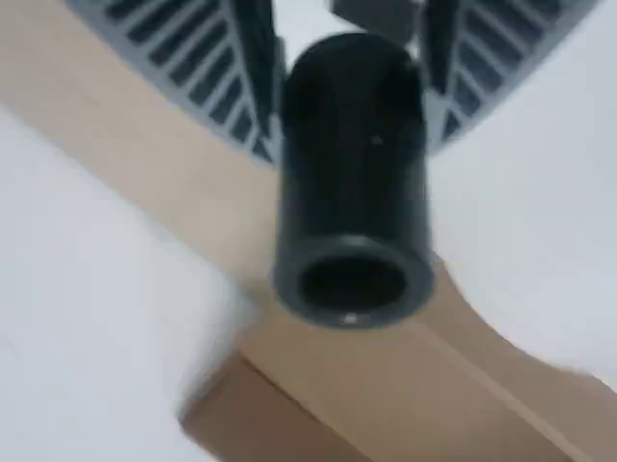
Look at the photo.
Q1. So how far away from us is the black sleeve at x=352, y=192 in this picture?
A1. Around 3.5 in.

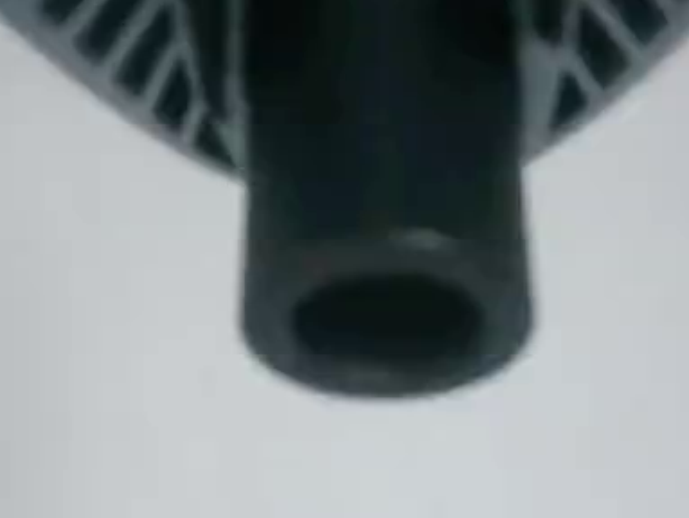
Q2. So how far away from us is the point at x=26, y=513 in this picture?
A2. Around 10.3 in.

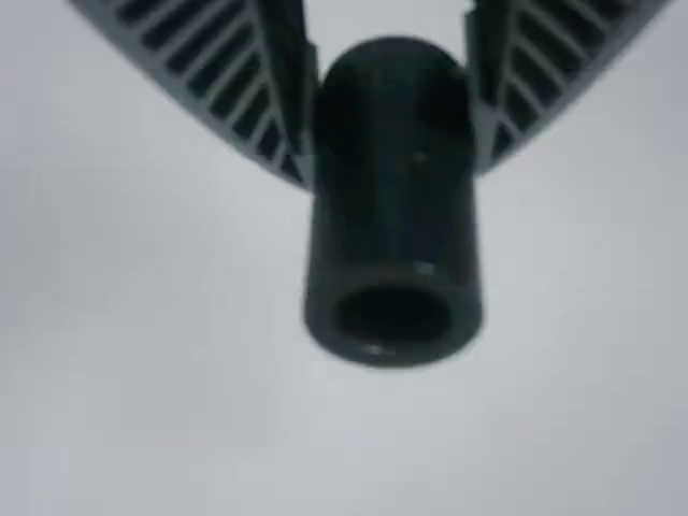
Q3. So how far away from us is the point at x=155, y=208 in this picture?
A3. Around 7.2 in.

